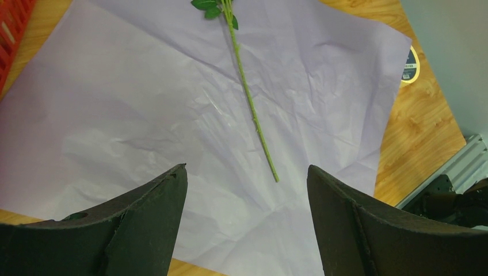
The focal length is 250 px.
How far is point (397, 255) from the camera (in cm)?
6.1
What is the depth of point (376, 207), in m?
0.086
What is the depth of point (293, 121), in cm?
43.3
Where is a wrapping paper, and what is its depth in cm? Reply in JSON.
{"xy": [124, 104], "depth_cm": 33.2}
